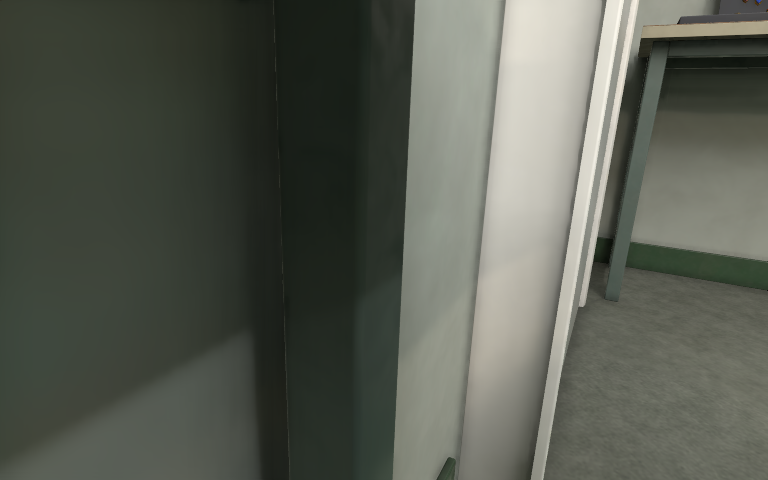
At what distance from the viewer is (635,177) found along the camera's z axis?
127.9cm

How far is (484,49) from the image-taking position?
1.523 ft

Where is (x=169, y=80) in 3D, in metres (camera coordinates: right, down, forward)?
(-0.075, -0.056, 0.155)

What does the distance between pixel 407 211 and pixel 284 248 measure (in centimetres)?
18.6

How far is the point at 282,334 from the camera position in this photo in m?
0.237

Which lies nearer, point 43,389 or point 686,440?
point 43,389

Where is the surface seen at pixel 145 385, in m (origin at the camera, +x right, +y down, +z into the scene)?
(-0.089, 0.054, 0.167)

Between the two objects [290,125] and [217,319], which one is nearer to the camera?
[290,125]

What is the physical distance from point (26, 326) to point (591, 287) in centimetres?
158.9

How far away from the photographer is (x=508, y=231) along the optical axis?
1.834 ft

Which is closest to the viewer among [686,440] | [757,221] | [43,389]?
[43,389]

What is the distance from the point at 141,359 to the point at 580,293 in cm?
130.9

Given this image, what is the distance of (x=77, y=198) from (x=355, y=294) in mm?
95

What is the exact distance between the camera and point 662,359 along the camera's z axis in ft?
3.503

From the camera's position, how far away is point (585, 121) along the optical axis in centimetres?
49.0

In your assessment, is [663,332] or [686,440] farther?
[663,332]

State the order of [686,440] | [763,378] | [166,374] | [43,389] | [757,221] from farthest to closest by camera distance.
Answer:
[757,221] → [763,378] → [686,440] → [166,374] → [43,389]

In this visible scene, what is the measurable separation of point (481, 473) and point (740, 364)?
805mm

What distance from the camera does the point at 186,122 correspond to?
16.4 cm

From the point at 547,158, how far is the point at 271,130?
0.398m

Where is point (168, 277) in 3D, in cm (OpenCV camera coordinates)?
(-8.1, 1.4, 16.8)

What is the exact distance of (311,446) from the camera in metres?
0.202

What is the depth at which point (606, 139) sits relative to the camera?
44.29 inches
